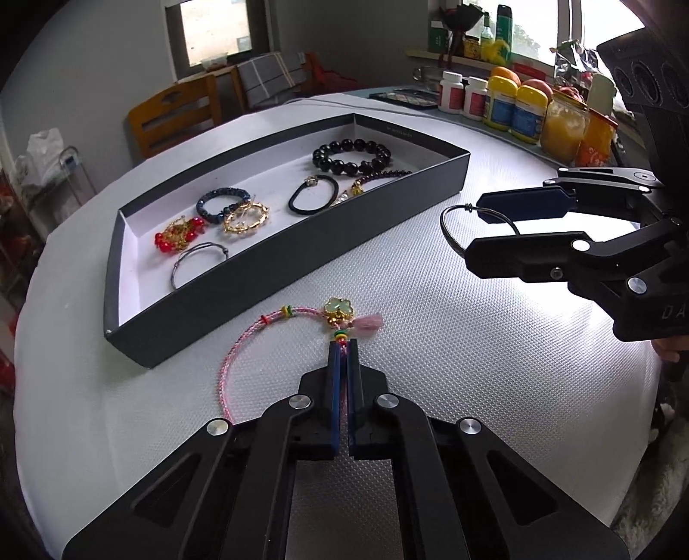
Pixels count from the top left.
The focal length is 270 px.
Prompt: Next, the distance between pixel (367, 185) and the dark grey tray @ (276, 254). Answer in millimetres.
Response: 130mm

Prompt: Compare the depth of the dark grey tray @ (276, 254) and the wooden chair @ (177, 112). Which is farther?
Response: the wooden chair

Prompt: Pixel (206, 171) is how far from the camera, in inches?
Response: 8.9in

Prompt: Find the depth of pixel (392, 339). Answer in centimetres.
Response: 13.5cm

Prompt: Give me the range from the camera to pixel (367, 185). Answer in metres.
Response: 0.228m

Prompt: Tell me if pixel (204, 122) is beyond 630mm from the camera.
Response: yep

